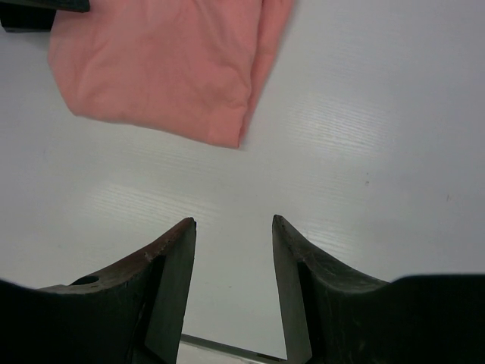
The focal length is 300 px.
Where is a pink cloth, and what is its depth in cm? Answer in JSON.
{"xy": [180, 67], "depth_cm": 30.6}
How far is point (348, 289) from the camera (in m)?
0.062
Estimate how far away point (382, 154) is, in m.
0.330
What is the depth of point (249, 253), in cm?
35.6
